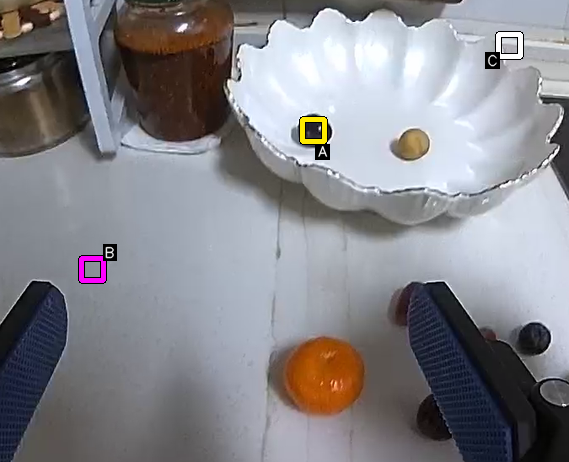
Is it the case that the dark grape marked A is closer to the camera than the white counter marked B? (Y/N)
N

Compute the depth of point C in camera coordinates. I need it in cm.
around 52.8 centimeters

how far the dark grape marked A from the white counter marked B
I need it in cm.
around 21.1 centimeters

